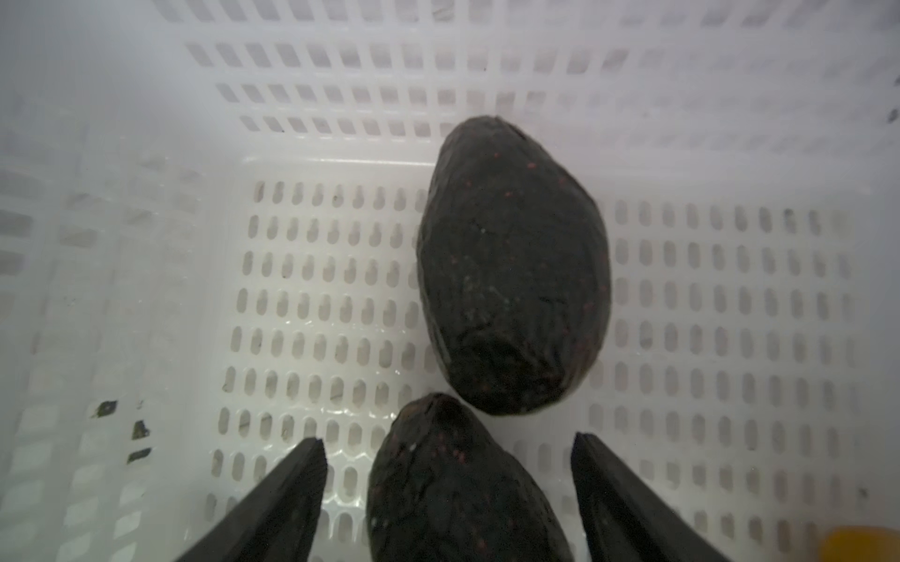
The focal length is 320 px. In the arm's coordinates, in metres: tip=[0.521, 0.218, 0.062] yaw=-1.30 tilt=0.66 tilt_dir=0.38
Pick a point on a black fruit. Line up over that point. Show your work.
Black fruit: at (453, 497)
Going straight down, the gripper lands at: (441, 451)
Error right in the image: about 0.005 m
Error up in the image: about -0.005 m
Image right, in the arm's axes = (cos(yaw), sin(yaw)) = (cos(-1.30), sin(-1.30)) = (0.267, -0.964)
Image up, in the arm's axes = (-sin(yaw), cos(yaw)) = (0.964, 0.267)
Move = error right * image right + error up * image up = 0.005 * (0.267, -0.964) + (-0.005) * (0.964, 0.267) = (-0.003, -0.006) m
Target = tip + move = (0.521, 0.218) + (-0.003, -0.006) = (0.518, 0.212) m
Distance to move = sqrt((-0.003)^2 + (-0.006)^2) = 0.007 m
Lined up already (within 0.02 m)? 0.007 < 0.02, so yes
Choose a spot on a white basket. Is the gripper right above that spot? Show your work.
White basket: at (317, 292)
Going straight down, the gripper lands at: (441, 451)
Error right in the image: about -0.058 m
Error up in the image: about 0.050 m
Image right, in the arm's axes = (cos(yaw), sin(yaw)) = (cos(-1.30), sin(-1.30)) = (0.267, -0.964)
Image up, in the arm's axes = (-sin(yaw), cos(yaw)) = (0.964, 0.267)
Move = error right * image right + error up * image up = -0.058 * (0.267, -0.964) + 0.050 * (0.964, 0.267) = (0.033, 0.069) m
Target = tip + move = (0.521, 0.218) + (0.033, 0.069) = (0.554, 0.287) m
Distance to move = sqrt(0.033^2 + 0.069^2) = 0.076 m
Lined up (within 0.02 m)? 0.076 >= 0.02, so no
